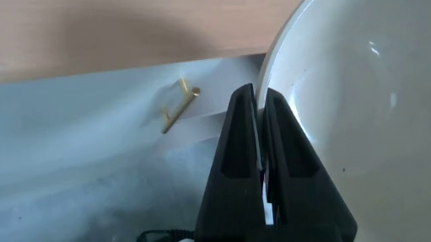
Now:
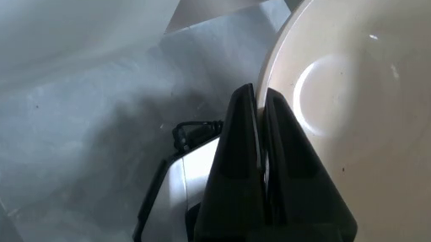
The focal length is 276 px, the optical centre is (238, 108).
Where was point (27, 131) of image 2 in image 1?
[3, 240]
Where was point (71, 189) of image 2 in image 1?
out of view
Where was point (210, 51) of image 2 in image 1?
[177, 171]
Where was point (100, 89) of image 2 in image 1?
[79, 202]
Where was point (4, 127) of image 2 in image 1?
out of view
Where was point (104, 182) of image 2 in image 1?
out of view
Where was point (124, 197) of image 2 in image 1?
out of view
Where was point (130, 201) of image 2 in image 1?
out of view
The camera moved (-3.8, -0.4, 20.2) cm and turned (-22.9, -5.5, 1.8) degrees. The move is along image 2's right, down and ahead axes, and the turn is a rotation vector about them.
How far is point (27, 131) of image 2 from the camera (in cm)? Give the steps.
In image 1: (3, 240)
Lens distortion: too large to triangulate
Estimated depth ≈ 60.7 cm
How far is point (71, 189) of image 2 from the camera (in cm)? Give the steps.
In image 1: out of view, so can't triangulate
Estimated depth ≈ 64.8 cm
